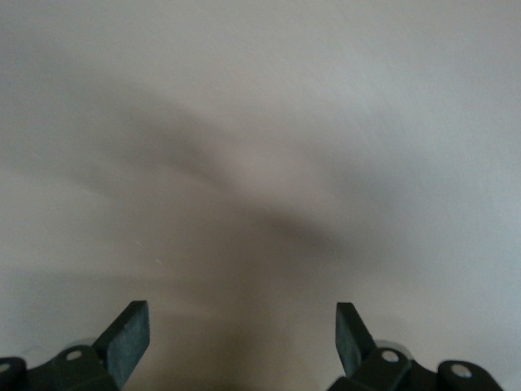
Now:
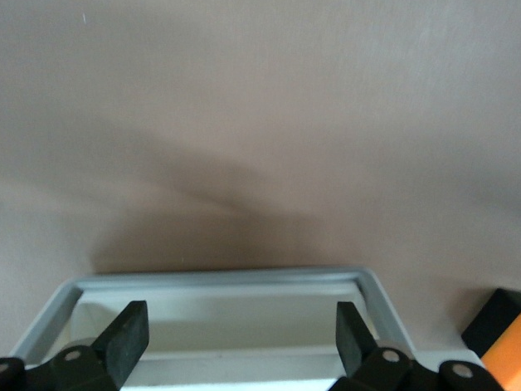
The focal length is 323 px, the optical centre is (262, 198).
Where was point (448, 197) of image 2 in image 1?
hidden
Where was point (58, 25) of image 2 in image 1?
[138, 261]
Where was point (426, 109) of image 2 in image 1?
[376, 315]
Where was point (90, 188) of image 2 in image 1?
hidden
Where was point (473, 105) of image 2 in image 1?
[404, 314]
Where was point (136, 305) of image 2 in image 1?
on the gripper
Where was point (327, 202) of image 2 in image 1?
[303, 361]
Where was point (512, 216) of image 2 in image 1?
hidden
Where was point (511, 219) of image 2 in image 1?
hidden
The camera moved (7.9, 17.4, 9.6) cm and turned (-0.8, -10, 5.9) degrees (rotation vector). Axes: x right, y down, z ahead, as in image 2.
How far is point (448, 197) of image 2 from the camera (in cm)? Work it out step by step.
In image 1: hidden, so can't triangulate
Estimated depth ~ 26.8 cm
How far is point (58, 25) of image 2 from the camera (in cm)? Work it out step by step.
In image 1: (138, 261)
Lens distortion: small
Corrected for the turn = (138, 261) rotated by (0.8, 10, -5.9) degrees = (206, 262)
Parallax in y = 262 - 25 = 237 px
Pixels from centre = 262 - 198 = 64 px
Depth = (focal length * move down - pixels from centre * move ahead) / parallax = (323 * 17.4 - 64 * 9.6) / 237 = (5620.2 - 614.4) / 237 = 5005.8 / 237 = 21.1 cm
